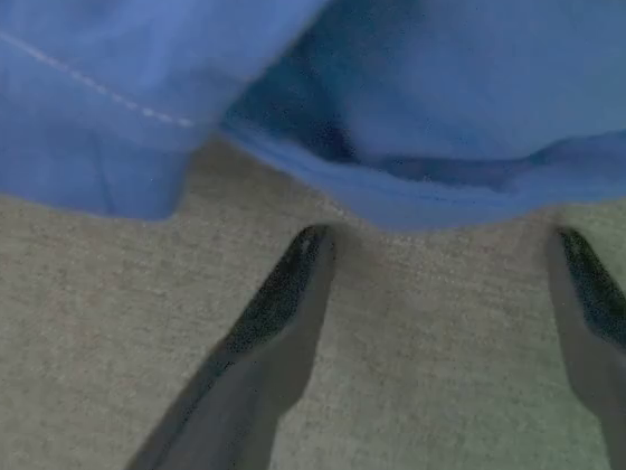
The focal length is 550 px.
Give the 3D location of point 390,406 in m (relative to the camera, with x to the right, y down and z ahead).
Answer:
(0.015, 0.033, 0.109)

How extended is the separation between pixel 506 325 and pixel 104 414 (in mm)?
82

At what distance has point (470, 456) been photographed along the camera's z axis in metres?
0.106

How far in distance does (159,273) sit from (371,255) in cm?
4.1

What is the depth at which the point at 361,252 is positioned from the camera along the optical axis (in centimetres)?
10.5

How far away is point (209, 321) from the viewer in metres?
0.114

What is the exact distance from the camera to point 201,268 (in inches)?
4.45

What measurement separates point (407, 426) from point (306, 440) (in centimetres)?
2.0

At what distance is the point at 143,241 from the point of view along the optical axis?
0.115 meters

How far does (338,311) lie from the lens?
0.353 feet

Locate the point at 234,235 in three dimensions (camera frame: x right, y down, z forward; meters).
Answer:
(-0.014, 0.000, 0.110)

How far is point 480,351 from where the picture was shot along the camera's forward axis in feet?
0.336

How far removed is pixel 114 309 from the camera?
11.9 cm

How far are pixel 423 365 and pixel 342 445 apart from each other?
0.023 m

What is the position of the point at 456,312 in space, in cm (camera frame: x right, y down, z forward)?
(2.7, 1.5, 10.2)

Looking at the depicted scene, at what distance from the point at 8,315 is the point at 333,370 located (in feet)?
0.216

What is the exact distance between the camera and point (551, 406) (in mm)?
101
